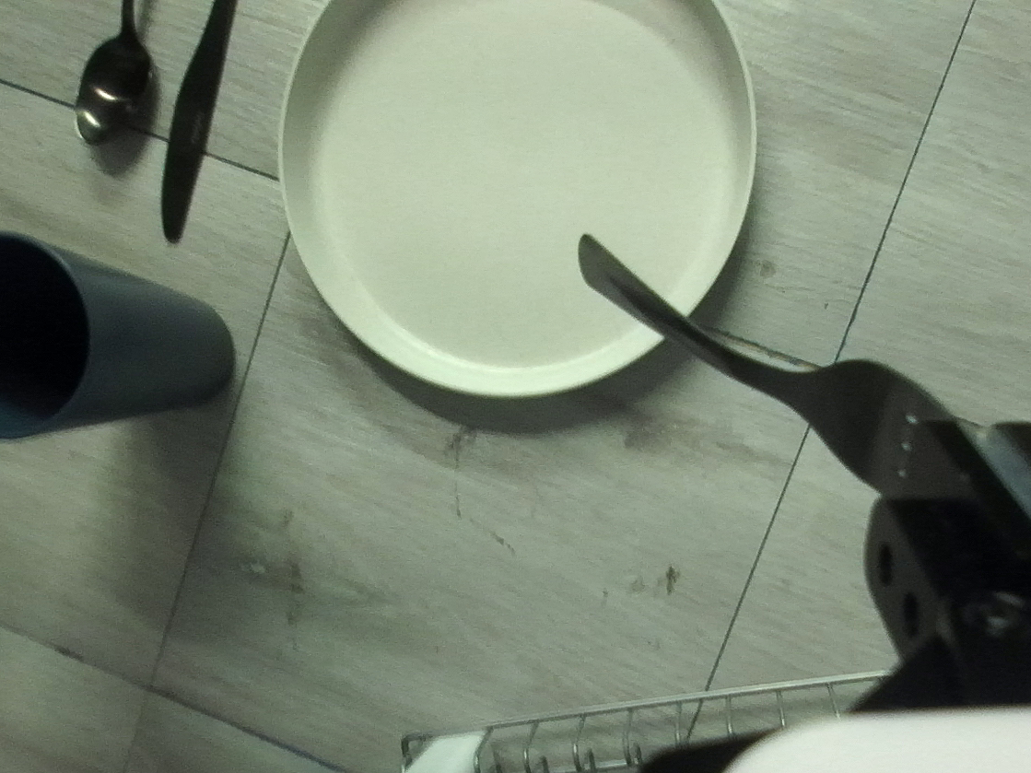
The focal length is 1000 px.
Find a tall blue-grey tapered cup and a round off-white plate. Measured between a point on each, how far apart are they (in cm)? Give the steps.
Tall blue-grey tapered cup: pixel (142, 349), depth ≈ 47.1 cm
Round off-white plate: pixel (520, 165), depth ≈ 53.6 cm
Difference across the image ≈ 20.6 cm
Depth difference = 53.6 − 47.1 = 6.5 cm
Total distance = √(difference across the image² + depth difference²) = √(20.6² + 6.5²) = 21.6 cm
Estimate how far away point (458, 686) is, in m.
0.571
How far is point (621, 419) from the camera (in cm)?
54.2
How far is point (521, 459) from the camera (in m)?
0.553
